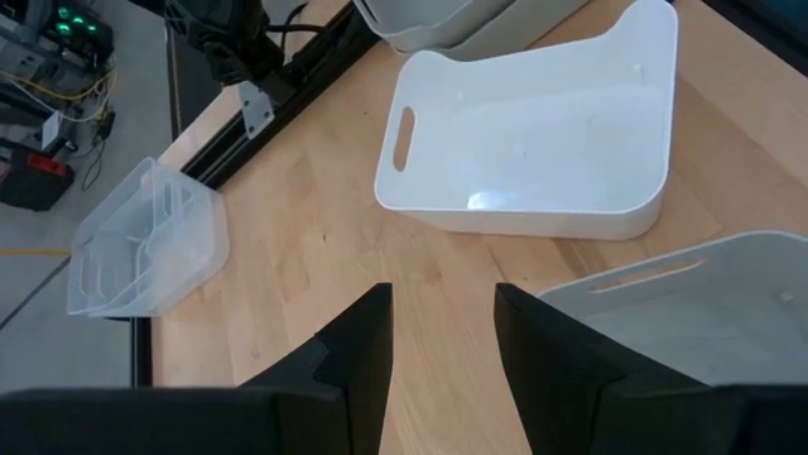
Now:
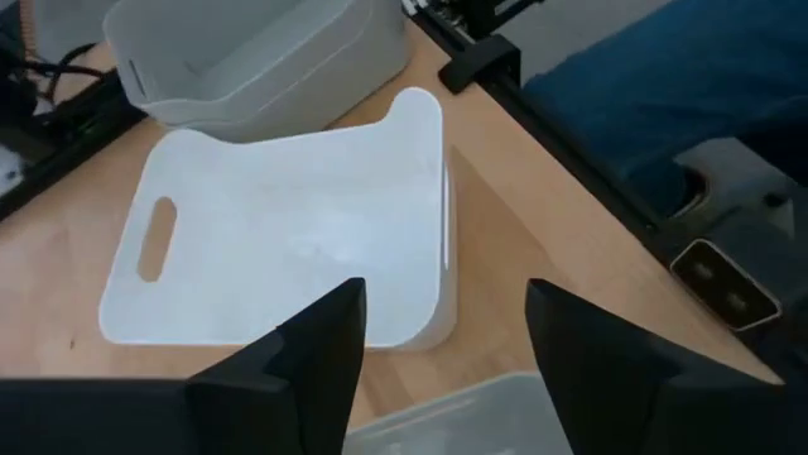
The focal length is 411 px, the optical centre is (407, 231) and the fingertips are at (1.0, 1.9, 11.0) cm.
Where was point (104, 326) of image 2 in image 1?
[378, 197]
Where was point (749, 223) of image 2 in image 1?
out of view
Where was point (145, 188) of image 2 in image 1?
[398, 99]
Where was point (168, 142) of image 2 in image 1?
[411, 64]
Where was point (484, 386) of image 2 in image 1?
[720, 242]
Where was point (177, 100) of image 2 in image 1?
[414, 28]
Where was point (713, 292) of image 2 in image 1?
out of view
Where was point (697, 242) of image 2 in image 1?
out of view
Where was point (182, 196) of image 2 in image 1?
[421, 107]
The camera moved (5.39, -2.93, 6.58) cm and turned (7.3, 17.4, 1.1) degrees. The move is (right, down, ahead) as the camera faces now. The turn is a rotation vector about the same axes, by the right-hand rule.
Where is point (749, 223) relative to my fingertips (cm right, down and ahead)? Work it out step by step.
Same point in image 1: out of view, so can't triangulate
Depth by eye: about 17.1 cm
Right of the camera: about 14.4 cm
Down from the camera: about -0.4 cm
From the fingertips = (right, down, depth) - fingertips = (14.4, -0.4, 17.1) - (1.0, 1.9, 11.0) = (13.4, -2.3, 6.1) cm
Between the fingers? no
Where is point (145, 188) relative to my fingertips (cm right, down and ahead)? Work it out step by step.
Same point in image 1: (398, 99)
Lens distortion: small
With the camera's turn undone = (398, 99) rotated by (-7.3, -17.4, -1.1) degrees = (268, 151)
Shift in x = 268 - 145 = 123 px
Pixels from centre = 268 - 407 = -139 px
Depth = (focal length * move right - pixels from centre * move ahead) / shift = (411 * 5.39 - (-139) * 6.58) / 123 = (2215.29 - (-914.62)) / 123 = 3129.91 / 123 = 25.4 cm
Right of the camera = (x - centre x) * depth / focal length = (145 - 407) * 25.4 / 411 = -16.2 cm
Down from the camera = (y - centre y) * depth / focal length = (188 - 231) * 25.4 / 411 = -2.7 cm
From the fingertips = (right, down, depth) - fingertips = (-16.2, -2.7, 25.4) - (1.0, 1.9, 11.0) = (-17.2, -4.6, 14.4) cm
Between the fingers? no
